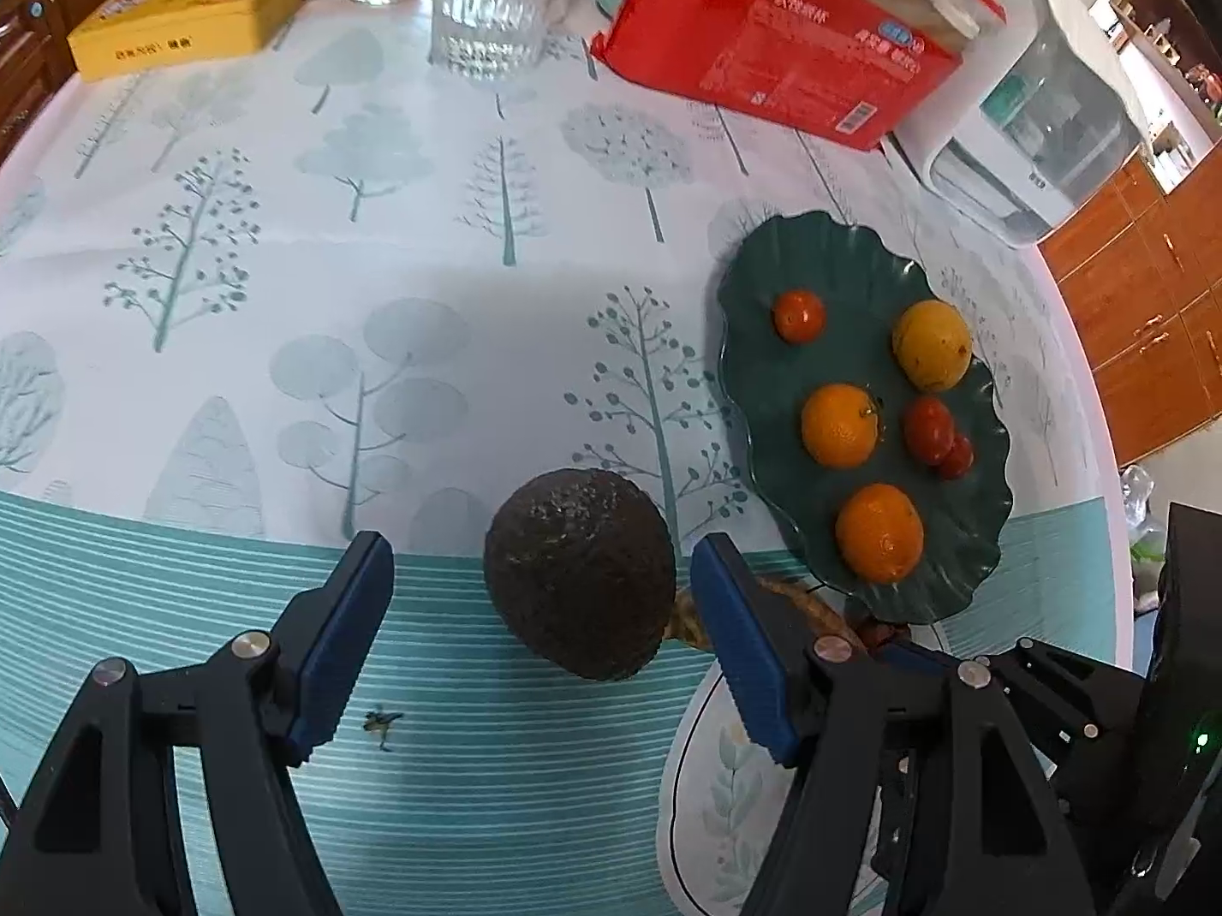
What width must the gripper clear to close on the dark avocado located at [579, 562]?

Something like 56 millimetres.

